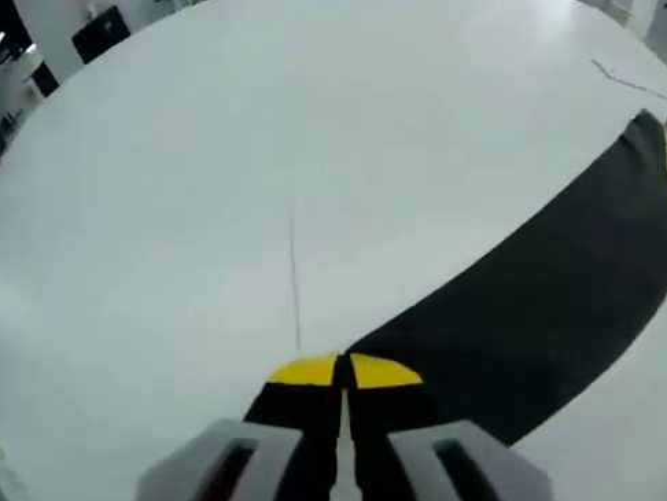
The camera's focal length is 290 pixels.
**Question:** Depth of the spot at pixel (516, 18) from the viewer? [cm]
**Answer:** 28.6 cm

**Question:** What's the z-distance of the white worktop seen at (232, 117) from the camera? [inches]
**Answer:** 8.7 in

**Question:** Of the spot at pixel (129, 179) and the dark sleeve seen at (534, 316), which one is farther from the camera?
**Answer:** the spot at pixel (129, 179)

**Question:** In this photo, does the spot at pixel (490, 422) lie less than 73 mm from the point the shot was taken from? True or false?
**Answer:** false

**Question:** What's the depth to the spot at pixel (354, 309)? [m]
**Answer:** 0.142 m

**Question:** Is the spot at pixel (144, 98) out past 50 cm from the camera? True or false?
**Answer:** false

